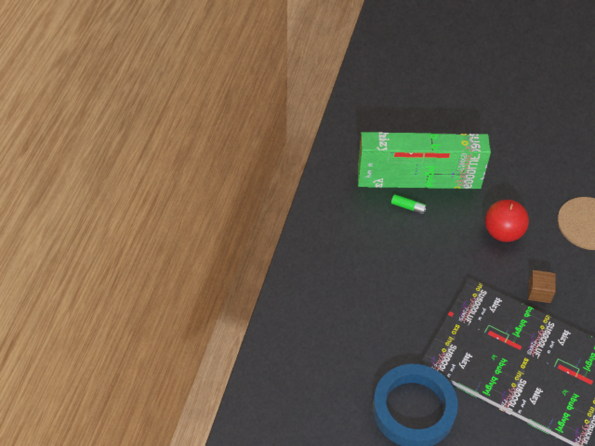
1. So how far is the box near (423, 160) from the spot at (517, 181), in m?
0.17 meters
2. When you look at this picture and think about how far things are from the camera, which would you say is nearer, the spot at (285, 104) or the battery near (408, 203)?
the battery near (408, 203)
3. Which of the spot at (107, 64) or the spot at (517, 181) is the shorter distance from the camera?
the spot at (107, 64)
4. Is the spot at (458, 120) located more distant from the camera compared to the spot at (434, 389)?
yes
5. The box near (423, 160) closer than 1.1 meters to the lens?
no
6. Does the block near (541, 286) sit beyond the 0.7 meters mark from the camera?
yes
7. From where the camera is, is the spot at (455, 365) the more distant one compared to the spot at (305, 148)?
no
